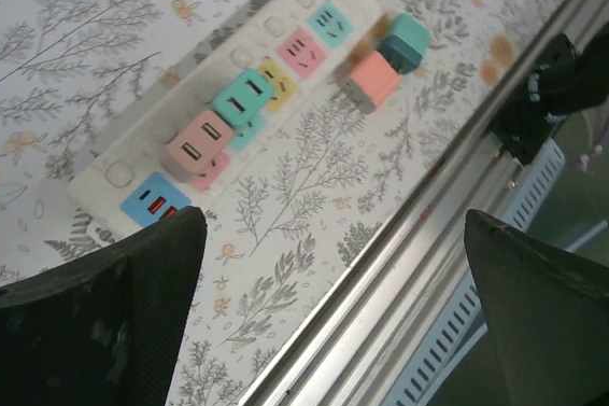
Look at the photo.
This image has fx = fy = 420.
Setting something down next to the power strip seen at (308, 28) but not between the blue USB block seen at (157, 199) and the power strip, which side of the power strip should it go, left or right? right
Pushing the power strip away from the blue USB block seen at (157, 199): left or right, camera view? right
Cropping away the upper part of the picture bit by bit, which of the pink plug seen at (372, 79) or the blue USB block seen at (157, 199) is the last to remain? the blue USB block
